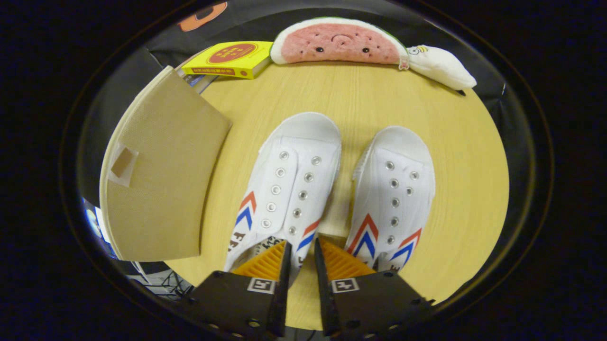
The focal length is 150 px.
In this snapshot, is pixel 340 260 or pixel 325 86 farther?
pixel 325 86

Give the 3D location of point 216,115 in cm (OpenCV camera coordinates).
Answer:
(-13.7, -10.1, 18.0)

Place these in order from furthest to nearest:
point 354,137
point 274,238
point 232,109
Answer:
point 232,109
point 354,137
point 274,238

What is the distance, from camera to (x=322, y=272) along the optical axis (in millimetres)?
87

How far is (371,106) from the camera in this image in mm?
192

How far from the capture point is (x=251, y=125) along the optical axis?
21.7 cm

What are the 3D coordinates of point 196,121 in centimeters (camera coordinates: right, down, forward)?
(-14.5, -8.0, 14.6)

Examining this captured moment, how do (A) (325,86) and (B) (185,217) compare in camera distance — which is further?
(A) (325,86)

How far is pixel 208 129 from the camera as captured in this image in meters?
0.18

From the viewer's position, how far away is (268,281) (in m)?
0.07

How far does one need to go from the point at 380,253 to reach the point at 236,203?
17.4 centimetres

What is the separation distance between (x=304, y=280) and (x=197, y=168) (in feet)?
0.71

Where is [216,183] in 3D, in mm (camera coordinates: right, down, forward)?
(-133, 16, 192)

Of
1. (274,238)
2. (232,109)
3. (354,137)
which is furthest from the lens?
(232,109)

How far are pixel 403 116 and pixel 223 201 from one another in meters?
0.29

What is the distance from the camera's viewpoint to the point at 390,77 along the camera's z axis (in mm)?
205

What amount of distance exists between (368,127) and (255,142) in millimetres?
156

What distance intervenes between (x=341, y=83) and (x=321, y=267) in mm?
294

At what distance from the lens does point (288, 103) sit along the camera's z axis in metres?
0.22

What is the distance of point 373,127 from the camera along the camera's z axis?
0.594 feet

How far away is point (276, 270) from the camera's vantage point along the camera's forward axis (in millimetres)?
86

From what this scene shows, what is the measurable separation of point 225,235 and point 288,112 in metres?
0.22
